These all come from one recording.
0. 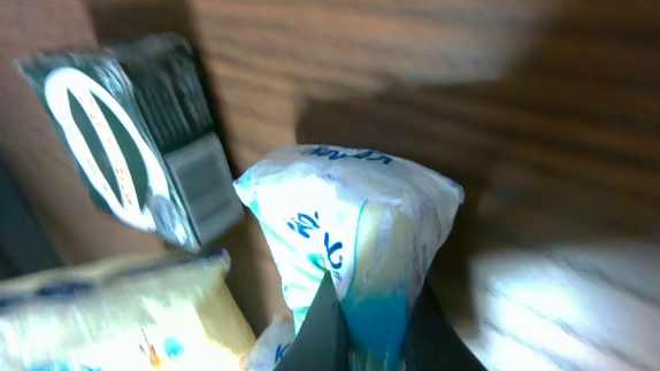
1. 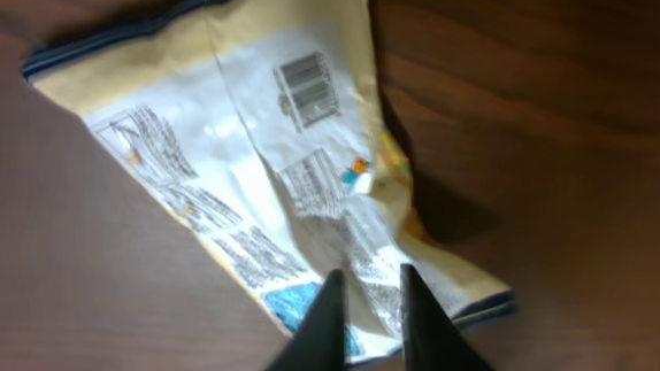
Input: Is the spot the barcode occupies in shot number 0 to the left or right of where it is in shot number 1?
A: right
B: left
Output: B
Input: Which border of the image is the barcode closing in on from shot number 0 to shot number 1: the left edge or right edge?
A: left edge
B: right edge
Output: B
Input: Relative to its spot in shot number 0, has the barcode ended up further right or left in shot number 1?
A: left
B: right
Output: B
